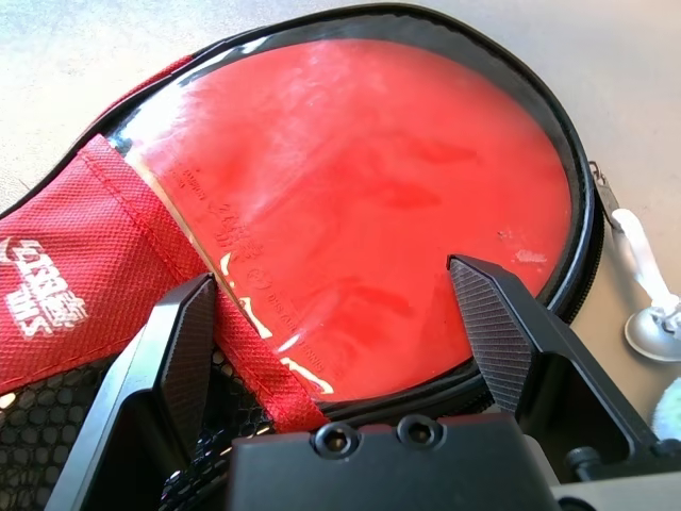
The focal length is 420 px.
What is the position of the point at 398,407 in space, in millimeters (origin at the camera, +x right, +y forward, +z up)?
(17, 113, -41)

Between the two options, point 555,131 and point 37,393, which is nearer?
point 37,393

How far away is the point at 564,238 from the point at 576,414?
0.085 meters

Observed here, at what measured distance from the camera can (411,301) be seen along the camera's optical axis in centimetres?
12.8

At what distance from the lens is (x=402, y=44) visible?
17.7 centimetres

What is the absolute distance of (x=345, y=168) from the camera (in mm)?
147

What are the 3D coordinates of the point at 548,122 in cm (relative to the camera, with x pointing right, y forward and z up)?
(8.6, 16.6, 5.3)

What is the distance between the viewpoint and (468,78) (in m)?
0.173

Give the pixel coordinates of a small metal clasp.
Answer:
(649, 320)

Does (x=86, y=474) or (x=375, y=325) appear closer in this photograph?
(x=86, y=474)

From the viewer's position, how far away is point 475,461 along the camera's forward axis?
0.057 m

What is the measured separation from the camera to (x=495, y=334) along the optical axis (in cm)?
9.6

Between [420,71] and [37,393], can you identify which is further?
[420,71]

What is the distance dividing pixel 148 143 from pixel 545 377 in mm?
134

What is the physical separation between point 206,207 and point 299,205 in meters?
0.030

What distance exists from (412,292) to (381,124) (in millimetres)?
66

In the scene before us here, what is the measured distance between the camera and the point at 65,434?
9.8cm

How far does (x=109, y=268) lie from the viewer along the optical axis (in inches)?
4.46
